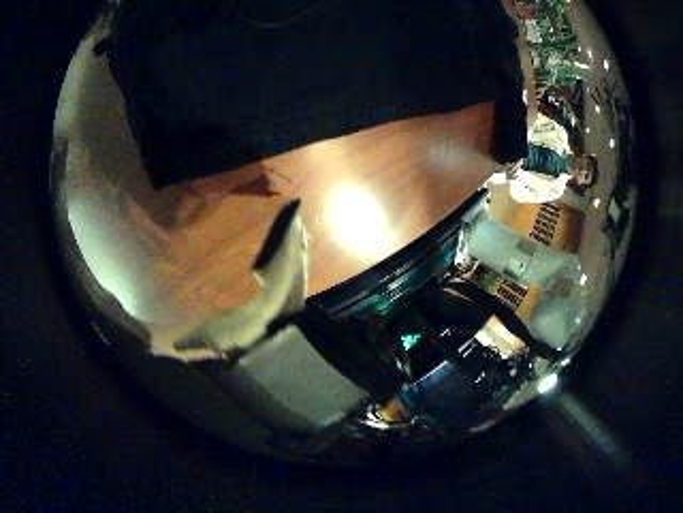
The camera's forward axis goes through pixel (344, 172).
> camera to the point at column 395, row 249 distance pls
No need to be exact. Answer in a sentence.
The point at column 395, row 249 sits 0.13 meters from the camera.
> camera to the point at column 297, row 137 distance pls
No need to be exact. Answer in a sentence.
The point at column 297, row 137 sits 0.07 meters from the camera.
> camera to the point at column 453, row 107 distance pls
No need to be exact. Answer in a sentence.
The point at column 453, row 107 sits 0.11 meters from the camera.
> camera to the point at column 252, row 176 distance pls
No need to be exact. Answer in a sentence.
The point at column 252, row 176 sits 0.07 meters from the camera.
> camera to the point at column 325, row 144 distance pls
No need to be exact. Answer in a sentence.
The point at column 325, row 144 sits 0.08 meters from the camera.
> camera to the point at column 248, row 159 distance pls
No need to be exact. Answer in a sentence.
The point at column 248, row 159 sits 0.07 meters from the camera.
